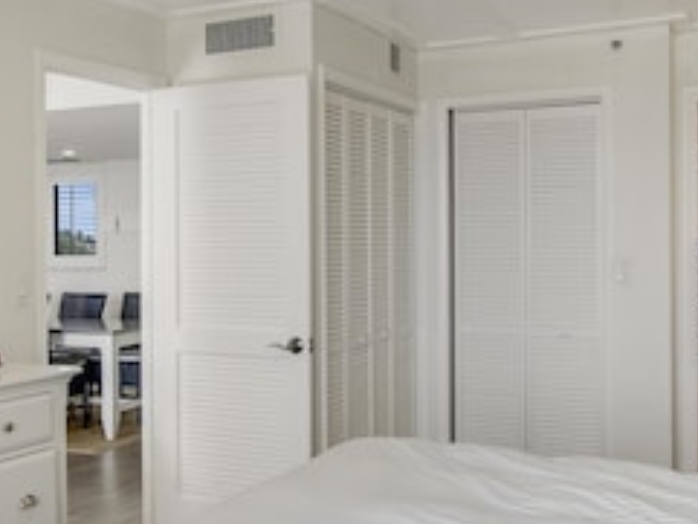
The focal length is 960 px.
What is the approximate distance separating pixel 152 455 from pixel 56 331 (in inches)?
125

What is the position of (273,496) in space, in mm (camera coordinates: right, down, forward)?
(-191, 574, 2354)

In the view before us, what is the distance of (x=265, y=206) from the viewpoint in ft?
13.8

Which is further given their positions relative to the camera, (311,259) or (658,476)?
(311,259)

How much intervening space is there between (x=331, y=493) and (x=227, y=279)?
6.62ft

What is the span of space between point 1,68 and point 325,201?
1.56m

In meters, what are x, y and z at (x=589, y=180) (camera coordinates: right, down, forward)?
(1.22, -0.42, 5.28)

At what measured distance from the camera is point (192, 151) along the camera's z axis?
14.2 feet

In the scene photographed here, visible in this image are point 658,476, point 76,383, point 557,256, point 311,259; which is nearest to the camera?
point 658,476

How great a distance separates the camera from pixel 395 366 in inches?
205

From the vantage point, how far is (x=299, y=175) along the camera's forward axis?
13.6 feet

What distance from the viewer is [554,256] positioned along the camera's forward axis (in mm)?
5363

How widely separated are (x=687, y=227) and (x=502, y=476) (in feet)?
9.55

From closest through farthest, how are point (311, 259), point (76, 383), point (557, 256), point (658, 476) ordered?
point (658, 476), point (311, 259), point (557, 256), point (76, 383)

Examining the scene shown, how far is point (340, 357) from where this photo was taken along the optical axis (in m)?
4.51

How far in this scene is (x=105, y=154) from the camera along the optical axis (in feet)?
30.3

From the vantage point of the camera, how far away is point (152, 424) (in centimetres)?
441

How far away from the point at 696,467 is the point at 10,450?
12.0 feet

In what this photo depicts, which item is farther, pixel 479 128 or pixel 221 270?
pixel 479 128

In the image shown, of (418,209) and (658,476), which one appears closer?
(658,476)

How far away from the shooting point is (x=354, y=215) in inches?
186

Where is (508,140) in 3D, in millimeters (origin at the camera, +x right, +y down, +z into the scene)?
(842, -665, 5473)

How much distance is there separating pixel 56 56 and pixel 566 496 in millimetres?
2598
